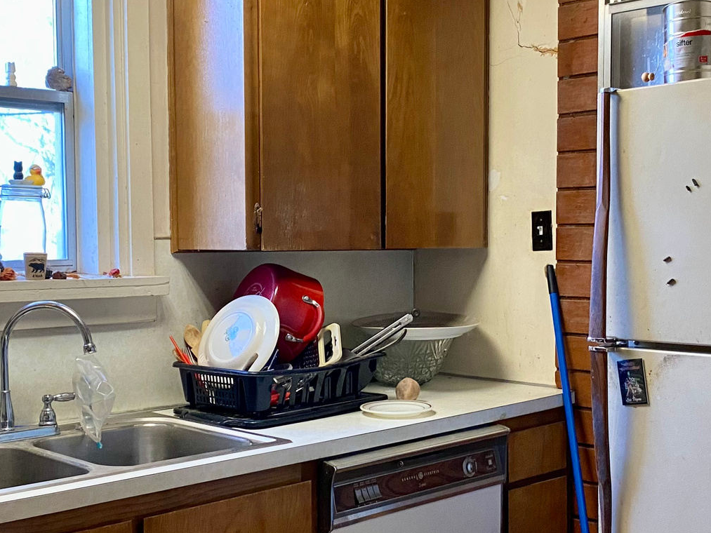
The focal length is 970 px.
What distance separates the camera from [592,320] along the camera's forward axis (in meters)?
1.99

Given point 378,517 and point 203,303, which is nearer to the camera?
point 378,517

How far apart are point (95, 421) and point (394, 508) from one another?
0.70 m

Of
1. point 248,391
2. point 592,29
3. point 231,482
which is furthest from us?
point 592,29

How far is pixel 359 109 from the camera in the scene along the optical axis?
263 centimetres

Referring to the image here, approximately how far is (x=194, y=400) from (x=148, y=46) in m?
0.92

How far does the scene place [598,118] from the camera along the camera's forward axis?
2.06 m

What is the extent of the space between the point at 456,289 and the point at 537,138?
1.81 ft

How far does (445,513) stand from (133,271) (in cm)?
99

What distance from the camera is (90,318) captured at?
2.41m

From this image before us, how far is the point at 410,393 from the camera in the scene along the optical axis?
2.55m

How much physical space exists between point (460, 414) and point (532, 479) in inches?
15.0

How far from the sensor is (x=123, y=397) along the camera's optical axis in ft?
8.11

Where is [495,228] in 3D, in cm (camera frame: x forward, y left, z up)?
(299, -43, 12)

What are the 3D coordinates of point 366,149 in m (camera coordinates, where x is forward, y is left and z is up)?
(2.65, -0.03, 0.32)

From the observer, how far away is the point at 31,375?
229 cm

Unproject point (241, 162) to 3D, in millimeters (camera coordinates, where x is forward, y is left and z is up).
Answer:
(2392, 280, 256)

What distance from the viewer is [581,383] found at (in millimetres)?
2705

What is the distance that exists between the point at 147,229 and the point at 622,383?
1.27 m

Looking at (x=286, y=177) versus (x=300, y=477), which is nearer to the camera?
(x=300, y=477)

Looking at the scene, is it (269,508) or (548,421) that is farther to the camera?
(548,421)

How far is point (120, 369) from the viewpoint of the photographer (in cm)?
247

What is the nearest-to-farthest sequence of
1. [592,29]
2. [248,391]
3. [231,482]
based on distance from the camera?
[231,482]
[248,391]
[592,29]
